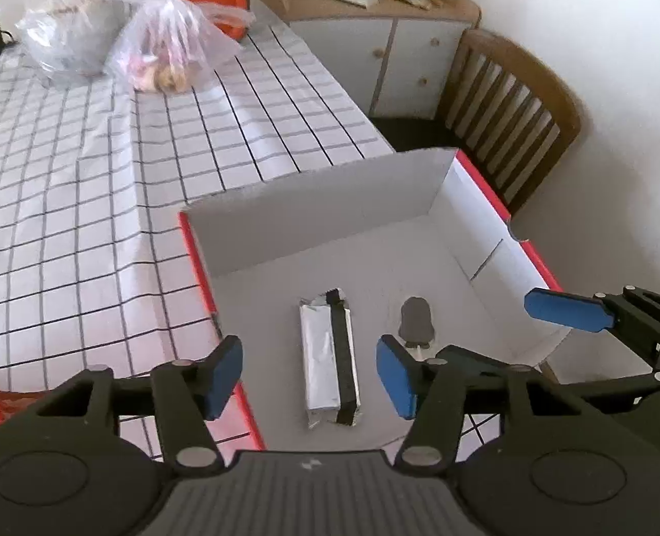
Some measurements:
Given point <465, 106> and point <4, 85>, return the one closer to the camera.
point <4, 85>
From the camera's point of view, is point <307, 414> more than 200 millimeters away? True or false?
true
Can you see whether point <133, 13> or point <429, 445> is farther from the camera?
point <133, 13>
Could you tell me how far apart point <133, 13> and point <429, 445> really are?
621 millimeters
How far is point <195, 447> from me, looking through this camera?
62 millimeters
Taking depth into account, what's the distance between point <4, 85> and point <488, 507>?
877 millimeters
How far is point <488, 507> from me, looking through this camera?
47 millimeters
